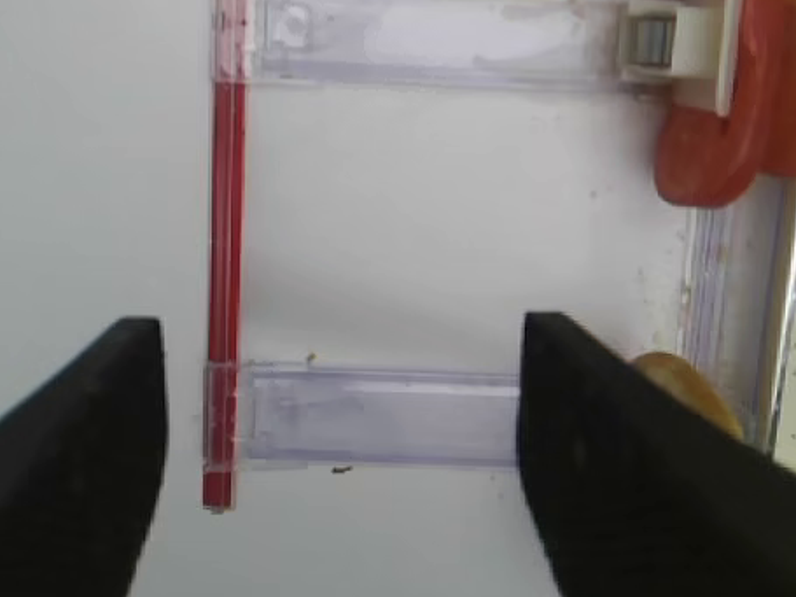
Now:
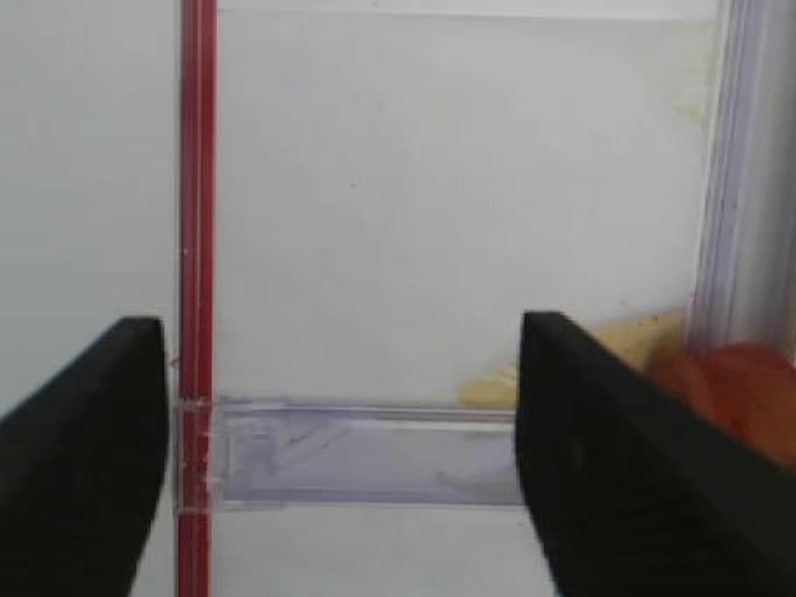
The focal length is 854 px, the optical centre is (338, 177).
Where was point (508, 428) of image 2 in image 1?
[547, 8]
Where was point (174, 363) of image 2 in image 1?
out of view
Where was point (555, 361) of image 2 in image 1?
on the gripper
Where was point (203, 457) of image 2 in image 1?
[242, 36]
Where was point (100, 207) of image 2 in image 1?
out of view
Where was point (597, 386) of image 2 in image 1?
on the gripper
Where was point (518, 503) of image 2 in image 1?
[557, 92]
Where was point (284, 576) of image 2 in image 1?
[320, 170]
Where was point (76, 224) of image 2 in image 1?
out of view
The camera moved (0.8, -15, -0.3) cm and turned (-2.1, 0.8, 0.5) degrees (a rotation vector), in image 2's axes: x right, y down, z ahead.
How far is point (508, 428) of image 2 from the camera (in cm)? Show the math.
Same point in image 1: (547, 8)
Lens distortion: small
With the camera's turn undone = (547, 8) rotated by (2.1, -0.8, -0.5) degrees = (534, -26)
Shift in y = -26 - 428 = -454 px
Pixels from centre = -26 - 177 = -203 px
Depth = (focal length * move down - pixels from centre * move ahead) / shift = (854 * (-15) - (-203) * (-0.3)) / (-454) = (-12810 - 60.9) / (-454) = -12870.9 / (-454) = 28.3 cm
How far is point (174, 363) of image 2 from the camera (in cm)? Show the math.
Same point in image 1: out of view, so can't triangulate
Depth: about 27.8 cm
